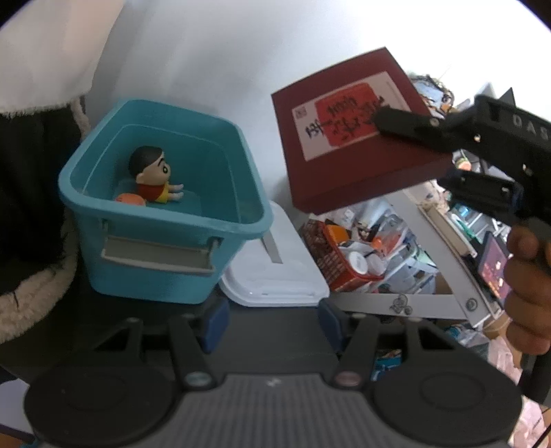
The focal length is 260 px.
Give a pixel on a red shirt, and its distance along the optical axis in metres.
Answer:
[151,192], 0.371 metres

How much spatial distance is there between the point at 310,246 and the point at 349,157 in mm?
450

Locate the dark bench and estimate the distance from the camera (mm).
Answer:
(103, 321), 232 mm

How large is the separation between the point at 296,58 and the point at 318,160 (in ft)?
1.29

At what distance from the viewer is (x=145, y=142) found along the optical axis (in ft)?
1.18

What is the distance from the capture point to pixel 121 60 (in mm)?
304

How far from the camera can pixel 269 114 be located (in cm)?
48.6

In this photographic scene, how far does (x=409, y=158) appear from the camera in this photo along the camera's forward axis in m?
0.13

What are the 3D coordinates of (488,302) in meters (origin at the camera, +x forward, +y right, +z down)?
(0.288, 0.339, 0.090)

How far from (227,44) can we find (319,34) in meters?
0.18

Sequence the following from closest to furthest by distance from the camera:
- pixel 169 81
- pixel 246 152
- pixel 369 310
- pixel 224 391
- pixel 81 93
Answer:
pixel 224 391
pixel 81 93
pixel 246 152
pixel 169 81
pixel 369 310

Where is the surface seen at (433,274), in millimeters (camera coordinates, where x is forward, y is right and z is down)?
(898, 663, 122)

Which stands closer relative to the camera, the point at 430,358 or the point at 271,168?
the point at 430,358

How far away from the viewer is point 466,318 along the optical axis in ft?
1.02

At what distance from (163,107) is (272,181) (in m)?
0.34

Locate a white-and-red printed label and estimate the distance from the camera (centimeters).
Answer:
(351, 138), 14.6 centimeters

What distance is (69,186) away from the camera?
148 millimetres

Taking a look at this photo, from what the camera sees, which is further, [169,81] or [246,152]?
[169,81]

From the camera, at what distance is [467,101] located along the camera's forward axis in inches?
17.78

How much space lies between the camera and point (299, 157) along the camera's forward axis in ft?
0.54
